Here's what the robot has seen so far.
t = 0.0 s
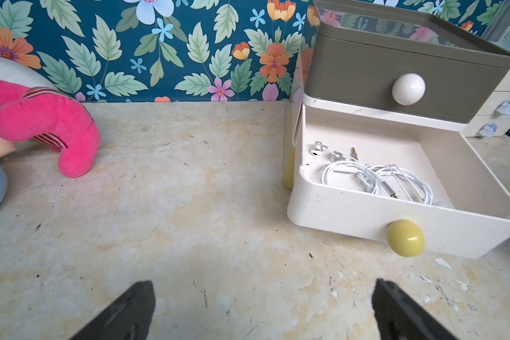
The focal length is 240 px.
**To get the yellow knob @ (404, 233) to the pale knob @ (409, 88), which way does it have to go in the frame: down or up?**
Up.

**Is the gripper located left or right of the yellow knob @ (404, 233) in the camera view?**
Left.

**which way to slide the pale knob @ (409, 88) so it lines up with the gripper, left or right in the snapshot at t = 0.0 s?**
Left.

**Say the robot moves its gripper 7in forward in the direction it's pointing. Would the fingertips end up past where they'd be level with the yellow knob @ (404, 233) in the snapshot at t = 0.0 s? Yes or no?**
Yes.

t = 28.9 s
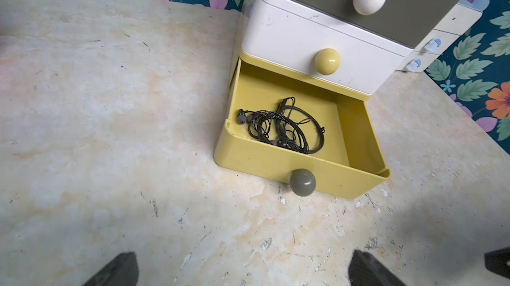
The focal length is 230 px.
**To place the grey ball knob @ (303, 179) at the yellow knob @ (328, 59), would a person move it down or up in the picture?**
Up.

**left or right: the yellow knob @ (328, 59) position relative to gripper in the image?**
Right.

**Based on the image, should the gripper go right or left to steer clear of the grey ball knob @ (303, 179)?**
Left.

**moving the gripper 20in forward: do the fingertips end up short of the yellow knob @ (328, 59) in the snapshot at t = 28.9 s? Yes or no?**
No.

